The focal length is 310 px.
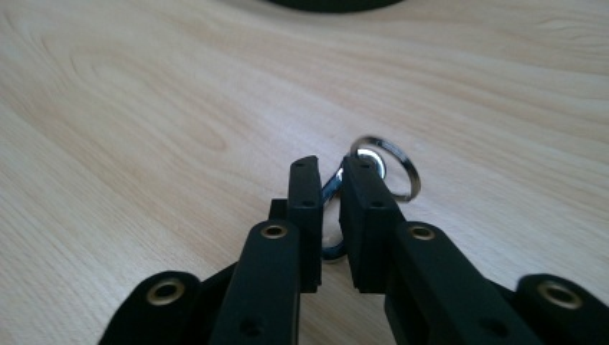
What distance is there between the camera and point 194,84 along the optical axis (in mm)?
164

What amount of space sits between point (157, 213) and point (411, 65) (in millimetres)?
140

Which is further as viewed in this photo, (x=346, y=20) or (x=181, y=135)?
(x=346, y=20)

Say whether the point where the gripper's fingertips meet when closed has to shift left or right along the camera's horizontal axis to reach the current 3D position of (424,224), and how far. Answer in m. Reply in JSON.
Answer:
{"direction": "right", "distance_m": 0.020}

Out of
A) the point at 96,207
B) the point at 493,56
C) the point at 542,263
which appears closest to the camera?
the point at 542,263

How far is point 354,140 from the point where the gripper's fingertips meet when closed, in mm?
37

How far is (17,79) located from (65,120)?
0.168 feet

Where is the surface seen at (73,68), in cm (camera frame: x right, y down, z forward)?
(-13.2, -6.0, 17.8)

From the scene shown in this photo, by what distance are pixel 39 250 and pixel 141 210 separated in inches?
1.67

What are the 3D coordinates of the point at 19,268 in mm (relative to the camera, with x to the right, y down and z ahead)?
(-113, 38, 123)

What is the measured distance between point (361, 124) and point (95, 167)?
0.408 ft

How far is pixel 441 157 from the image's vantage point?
13.3 centimetres

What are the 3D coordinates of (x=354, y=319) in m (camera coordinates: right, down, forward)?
(0.017, 0.050, 0.106)

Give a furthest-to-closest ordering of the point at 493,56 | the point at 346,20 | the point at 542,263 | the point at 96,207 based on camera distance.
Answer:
the point at 346,20, the point at 493,56, the point at 96,207, the point at 542,263

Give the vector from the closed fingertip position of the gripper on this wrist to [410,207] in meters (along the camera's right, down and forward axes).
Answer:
(0.033, 0.007, 0.011)

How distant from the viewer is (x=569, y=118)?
0.137m

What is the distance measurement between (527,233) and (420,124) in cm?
6.0

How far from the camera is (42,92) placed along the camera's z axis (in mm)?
170

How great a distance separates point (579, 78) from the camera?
0.483 ft

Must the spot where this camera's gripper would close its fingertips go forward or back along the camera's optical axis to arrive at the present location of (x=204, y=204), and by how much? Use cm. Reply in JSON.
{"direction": "forward", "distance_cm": 1.8}

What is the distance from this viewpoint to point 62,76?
17.5 cm

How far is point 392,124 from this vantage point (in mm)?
142

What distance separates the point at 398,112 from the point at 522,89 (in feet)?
0.197

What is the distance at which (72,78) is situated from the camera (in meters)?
0.174

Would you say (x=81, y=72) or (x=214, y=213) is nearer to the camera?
(x=214, y=213)

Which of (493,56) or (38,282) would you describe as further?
(493,56)

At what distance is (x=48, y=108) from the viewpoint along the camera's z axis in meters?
0.164
